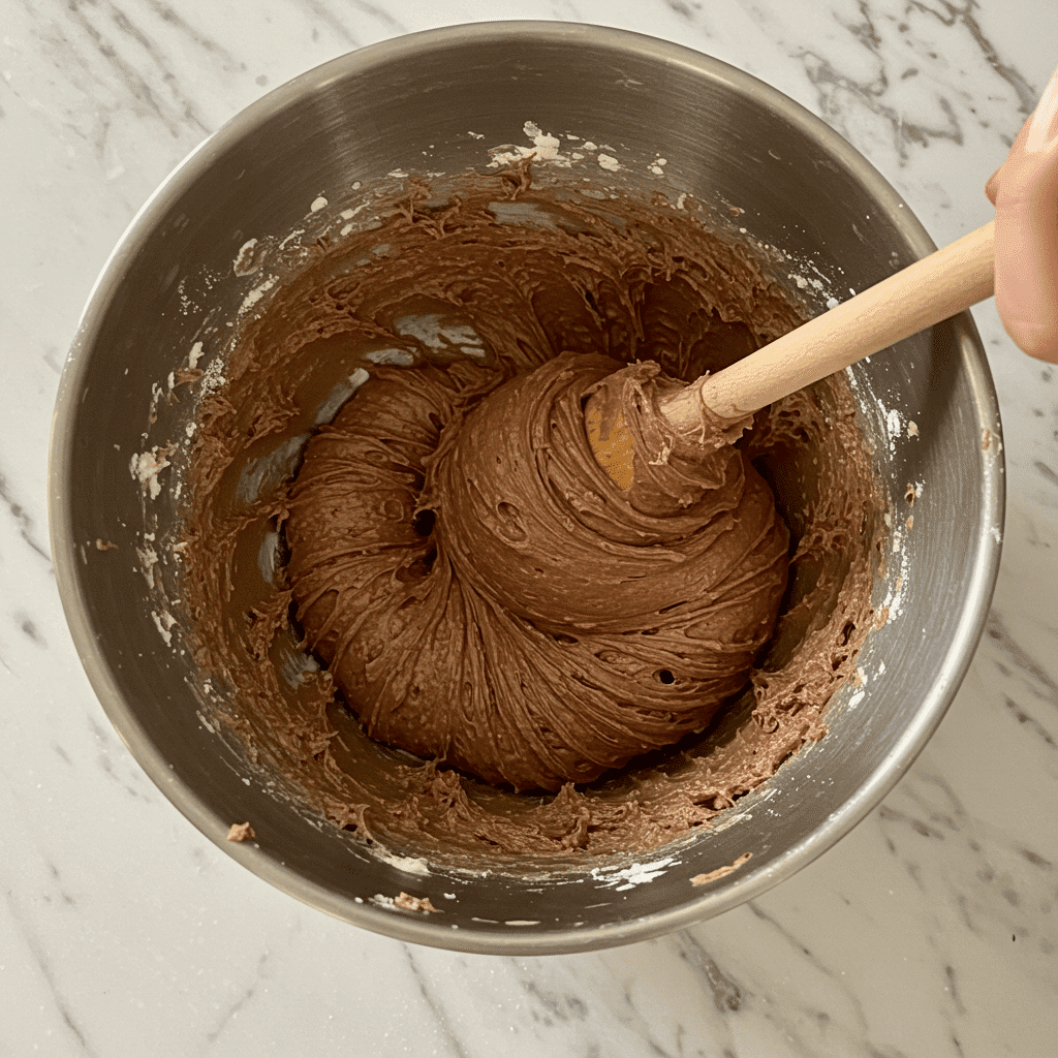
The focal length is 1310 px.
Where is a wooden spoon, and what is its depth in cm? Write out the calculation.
Position in the image: (817, 345)
Endpoints: (595, 456), (992, 259)
Size in the image = sqrt((992 - 595)^2 + (456 - 259)^2) = 443 px
Physical size ≈ 10.8 cm
Depth = focal length * physical size / size in the image = 1310 * 10.8 / 443 = 31.9 cm
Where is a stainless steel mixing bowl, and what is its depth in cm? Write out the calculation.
Position in the image: (457, 133)
Endpoints: (101, 274), (975, 629)
Size in the image = sqrt((975 - 101)^2 + (629 - 274)^2) = 943 px
Physical size ≈ 24.9 cm
Depth = focal length * physical size / size in the image = 1310 * 24.9 / 943 = 34.6 cm
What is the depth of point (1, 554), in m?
0.43
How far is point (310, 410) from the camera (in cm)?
44.0
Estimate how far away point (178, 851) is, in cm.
42.0
